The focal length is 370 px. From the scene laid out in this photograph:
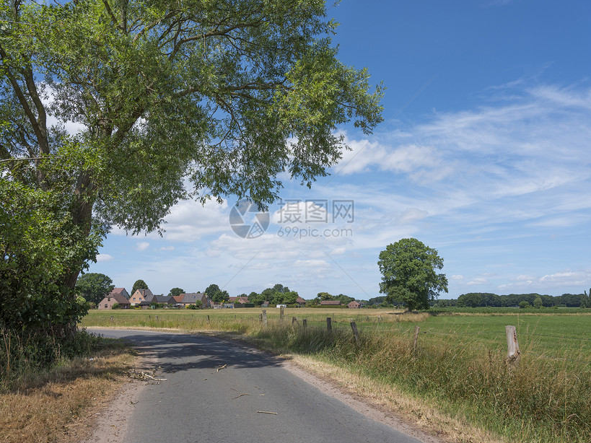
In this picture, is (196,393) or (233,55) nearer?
(196,393)

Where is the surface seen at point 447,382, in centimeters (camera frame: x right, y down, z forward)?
(325, 346, 795)

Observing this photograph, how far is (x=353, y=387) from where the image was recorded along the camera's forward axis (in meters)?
8.56

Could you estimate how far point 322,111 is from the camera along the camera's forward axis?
11265 mm

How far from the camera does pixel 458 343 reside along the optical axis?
28.9 feet

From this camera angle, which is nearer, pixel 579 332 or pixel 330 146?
pixel 330 146

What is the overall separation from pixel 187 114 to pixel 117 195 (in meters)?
3.49

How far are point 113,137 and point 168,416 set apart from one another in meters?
9.32

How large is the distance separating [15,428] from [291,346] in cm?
1044

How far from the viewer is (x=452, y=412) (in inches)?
261

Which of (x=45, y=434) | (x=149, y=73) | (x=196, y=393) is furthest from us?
(x=149, y=73)

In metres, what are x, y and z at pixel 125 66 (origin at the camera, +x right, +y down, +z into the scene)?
(-5.01, -4.55, 10.74)

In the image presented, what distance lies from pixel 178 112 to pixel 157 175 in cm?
256

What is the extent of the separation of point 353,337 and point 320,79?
841 cm

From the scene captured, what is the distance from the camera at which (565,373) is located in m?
6.54

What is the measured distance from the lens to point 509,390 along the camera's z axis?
6847 mm

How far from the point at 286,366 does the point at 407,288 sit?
55.2 meters

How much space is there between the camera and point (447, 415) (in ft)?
21.2

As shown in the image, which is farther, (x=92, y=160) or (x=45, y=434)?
(x=92, y=160)

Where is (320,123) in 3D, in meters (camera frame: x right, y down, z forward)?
(0.75, -2.93, 10.90)

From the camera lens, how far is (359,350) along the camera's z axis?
37.1 ft

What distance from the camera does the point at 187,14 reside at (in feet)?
41.5

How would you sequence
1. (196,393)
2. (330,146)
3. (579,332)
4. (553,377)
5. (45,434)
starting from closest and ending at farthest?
(45,434)
(553,377)
(196,393)
(330,146)
(579,332)
